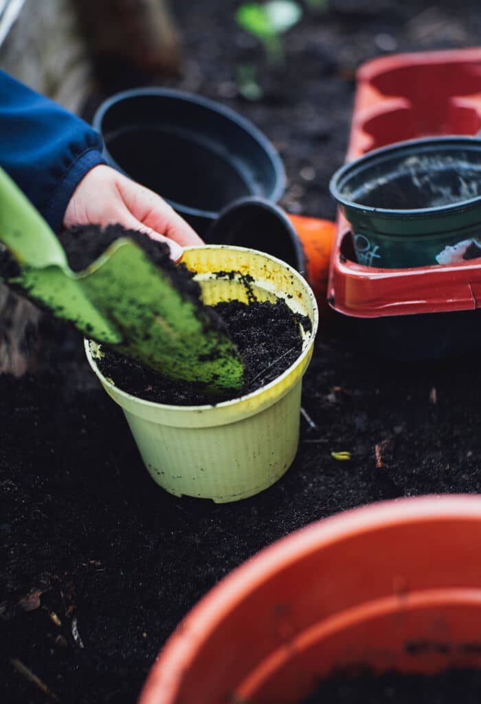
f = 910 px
How far away does the yellow-green plastic pot seen at 235,424 sit from the point where this was shot (cm)?
About 45.2 centimetres from the camera.
How far does the camera sit from the black plastic pot seen at 188,151 (cm)?
It's roughly 68.0 centimetres from the lens.
Compared with the spot at pixel 153,18, is the spot at pixel 323,257 farther from the camera? (Y/N)
N
How distant is the spot at pixel 153,18 from the black plastic pot seen at 188,151 (cm)?
Around 25.3 centimetres.
